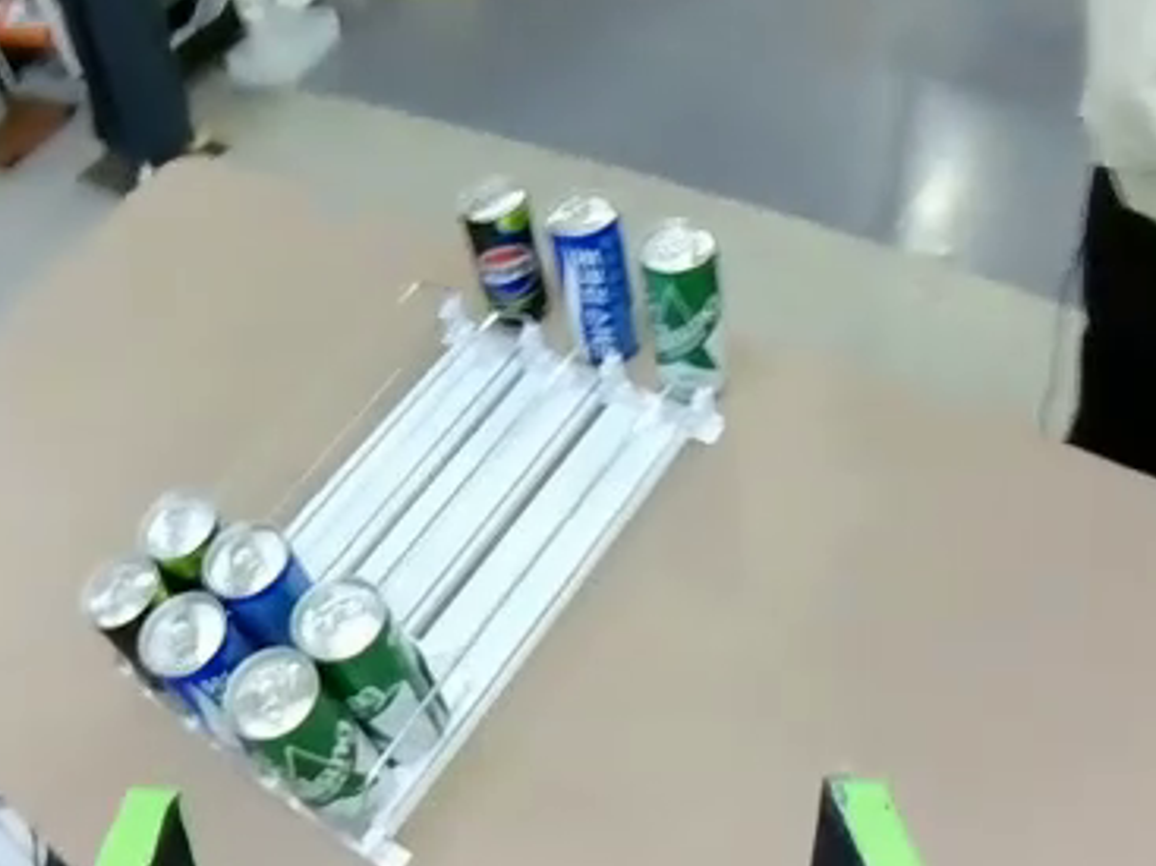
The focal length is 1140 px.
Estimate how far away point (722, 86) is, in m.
2.60
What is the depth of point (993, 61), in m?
2.49
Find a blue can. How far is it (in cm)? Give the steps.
Pixel: (253, 568)
Edges: (228, 608), (291, 556)
Apparent size = √((291 - 228)² + (608 - 556)²) = 82 px
True size ≈ 4.5 cm
Depth = focal length × true size / apparent size = 1140 × 4.5 / 82 = 62.6 cm
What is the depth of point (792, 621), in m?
0.69
